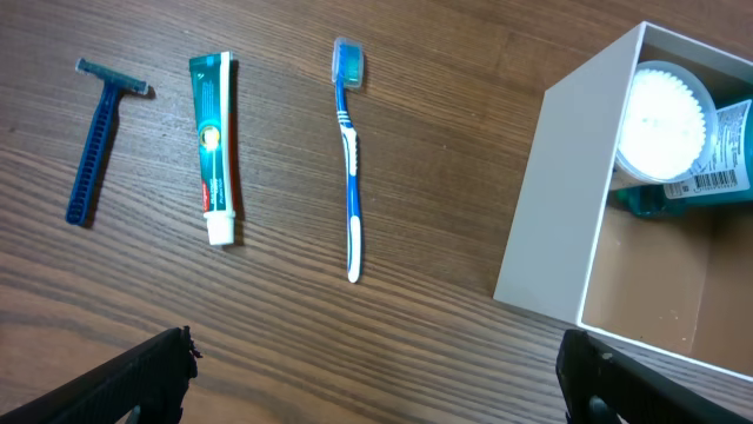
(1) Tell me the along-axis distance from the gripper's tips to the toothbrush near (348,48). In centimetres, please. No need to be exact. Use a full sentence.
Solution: Along the gripper's pointing direction, the toothbrush near (348,48) lies ahead of the fingertips by 25 centimetres.
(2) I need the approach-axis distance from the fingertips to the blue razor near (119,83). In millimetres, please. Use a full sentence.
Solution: In the pointing direction, the distance still to close between the jaws and the blue razor near (119,83) is 218 millimetres.
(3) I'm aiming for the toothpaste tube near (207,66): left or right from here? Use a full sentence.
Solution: The toothpaste tube near (207,66) is positioned to the gripper's left.
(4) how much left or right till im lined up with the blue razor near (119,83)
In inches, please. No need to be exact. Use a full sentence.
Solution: The off-center distance of the blue razor near (119,83) from the gripper centerline is 7 inches left.
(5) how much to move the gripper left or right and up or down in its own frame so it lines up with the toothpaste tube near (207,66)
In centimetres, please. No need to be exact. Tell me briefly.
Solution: Move 13 centimetres left and 5 centimetres up.
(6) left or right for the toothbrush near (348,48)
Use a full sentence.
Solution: Aligning the TCP with the toothbrush near (348,48) requires a shift to the left.
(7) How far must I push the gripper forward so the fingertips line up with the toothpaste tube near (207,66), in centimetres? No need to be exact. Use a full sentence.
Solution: Along the gripper's pointing direction, the toothpaste tube near (207,66) lies ahead of the fingertips by 23 centimetres.
